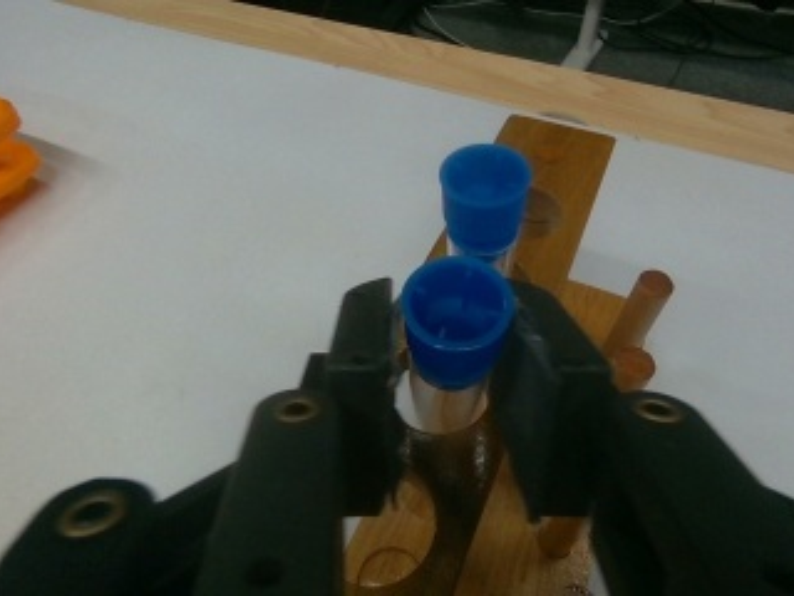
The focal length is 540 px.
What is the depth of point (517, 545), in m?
0.161
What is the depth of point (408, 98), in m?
0.343
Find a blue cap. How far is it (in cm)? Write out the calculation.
Location: (455, 301)
Endpoints: (428, 380), (475, 260)
Size in pixels = sqrt((475 - 428)**2 + (380 - 260)**2) = 129 px
Physical size ~ 1.9 cm
Distance from the camera = focal length * physical size / size in pixels = 540 * 1.9 / 129 = 8.0 cm
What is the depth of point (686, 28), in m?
1.649
